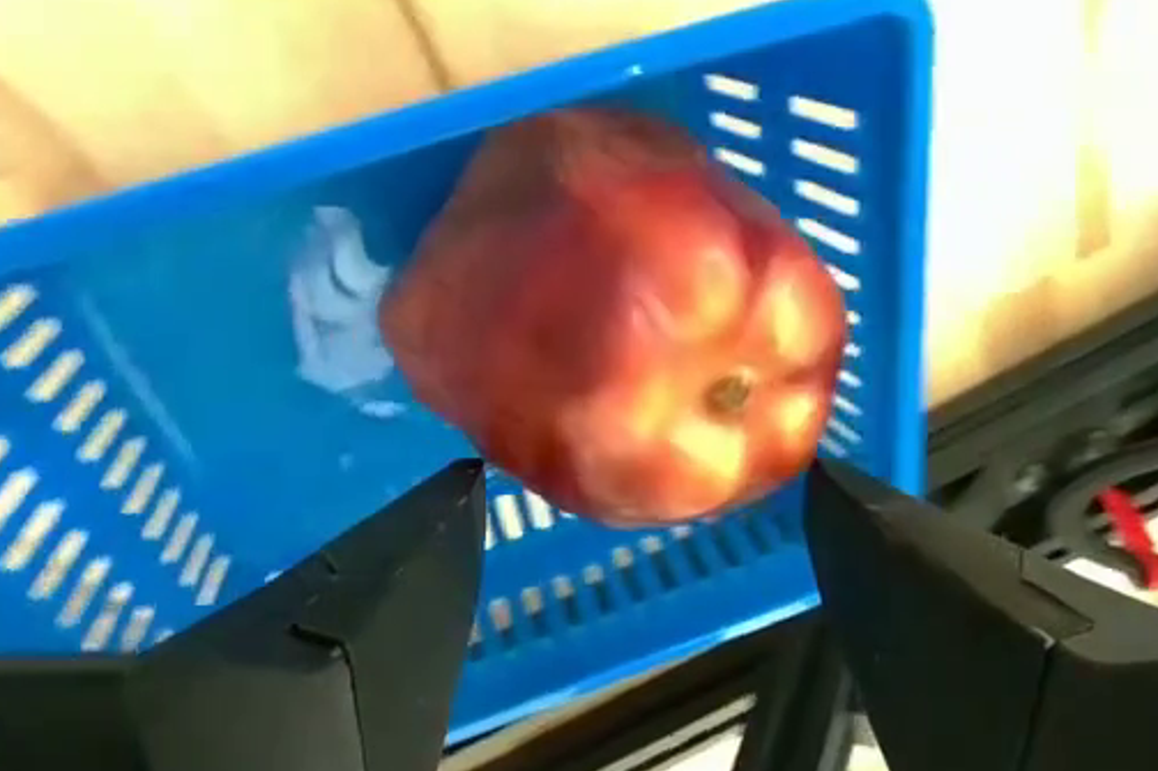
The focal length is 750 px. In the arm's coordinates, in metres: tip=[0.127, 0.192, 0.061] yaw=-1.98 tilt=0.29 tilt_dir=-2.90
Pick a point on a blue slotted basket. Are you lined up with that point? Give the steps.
Blue slotted basket: at (113, 459)
Going straight down, the gripper lands at: (585, 274)
Offset right in the picture ≈ -0.103 m
Offset up in the picture ≈ -0.024 m
Picture right, in the arm's axes = (cos(yaw), sin(yaw)) = (cos(-1.98), sin(-1.98)) = (-0.398, -0.917)
Picture up, in the arm's axes = (-sin(yaw), cos(yaw)) = (0.917, -0.398)
Move = offset right × picture right + offset up × picture up = -0.103 × (-0.398, -0.917) + (-0.024) × (0.917, -0.398) = (0.019, 0.104) m
Goal = tip + move = (0.127, 0.192) + (0.019, 0.104) = (0.146, 0.296) m
Distance to move = √(0.019² + 0.104²) = 0.106 m
Lined up (within 0.02 m)? 0.106 ≥ 0.02, so no
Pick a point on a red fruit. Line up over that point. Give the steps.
Red fruit: at (613, 327)
Going straight down, the gripper lands at: (585, 274)
Offset right in the picture ≈ -0.009 m, ignoring height (the point only appears right of the landing spot because of the viewpoint)
Offset up in the picture ≈ 0.030 m, ignoring height (the point only appears below the landing spot because of the viewpoint)
Picture right, in the arm's axes = (cos(yaw), sin(yaw)) = (cos(-1.98), sin(-1.98)) = (-0.398, -0.917)
Picture up, in the arm's axes = (-sin(yaw), cos(yaw)) = (0.917, -0.398)
Move = offset right × picture right + offset up × picture up = -0.009 × (-0.398, -0.917) + 0.030 × (0.917, -0.398) = (0.031, -0.004) m
Goal = tip + move = (0.127, 0.192) + (0.031, -0.004) = (0.158, 0.188) m
Distance to move = √(0.031² + (-0.004)²) = 0.031 m
Already lined up (within 0.02 m)? 0.031 ≥ 0.02, so no
